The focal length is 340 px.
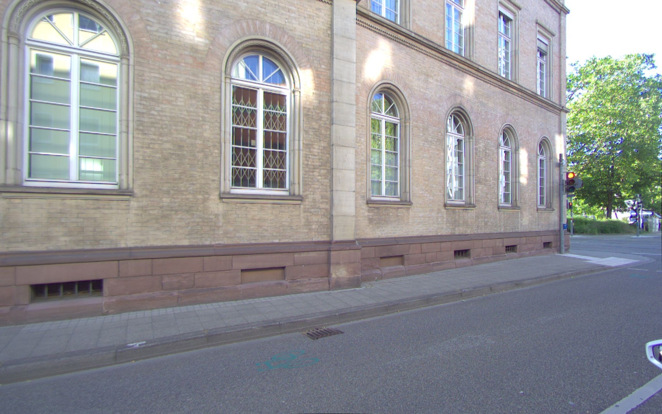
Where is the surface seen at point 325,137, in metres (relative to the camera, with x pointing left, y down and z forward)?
(0.17, -1.41, 6.95)

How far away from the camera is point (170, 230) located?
557cm

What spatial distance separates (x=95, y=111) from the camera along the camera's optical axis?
5.67m

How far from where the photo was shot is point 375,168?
8546 millimetres

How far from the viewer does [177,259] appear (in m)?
5.56

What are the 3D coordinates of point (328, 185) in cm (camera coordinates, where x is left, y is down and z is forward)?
(11, -48, 697)

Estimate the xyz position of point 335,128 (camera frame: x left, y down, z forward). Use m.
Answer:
(-0.05, -1.59, 6.95)

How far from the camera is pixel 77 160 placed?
558cm

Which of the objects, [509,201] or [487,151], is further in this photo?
[509,201]

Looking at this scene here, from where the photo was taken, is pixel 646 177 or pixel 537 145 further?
pixel 646 177

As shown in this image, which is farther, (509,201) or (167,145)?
(509,201)

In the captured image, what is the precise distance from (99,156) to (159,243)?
158cm

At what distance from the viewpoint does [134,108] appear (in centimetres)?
532

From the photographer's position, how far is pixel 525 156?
12.9m

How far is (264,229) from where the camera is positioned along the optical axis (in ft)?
20.8

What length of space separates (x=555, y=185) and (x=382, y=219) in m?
10.5

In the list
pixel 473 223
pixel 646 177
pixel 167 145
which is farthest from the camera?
pixel 646 177

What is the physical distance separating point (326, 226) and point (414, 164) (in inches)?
133

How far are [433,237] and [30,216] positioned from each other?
8.34m

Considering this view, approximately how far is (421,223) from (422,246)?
62 centimetres

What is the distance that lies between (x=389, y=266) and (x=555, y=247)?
9.93m

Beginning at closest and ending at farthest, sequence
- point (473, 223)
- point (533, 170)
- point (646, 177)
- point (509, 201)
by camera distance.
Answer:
point (473, 223), point (509, 201), point (533, 170), point (646, 177)

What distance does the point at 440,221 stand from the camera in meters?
9.64
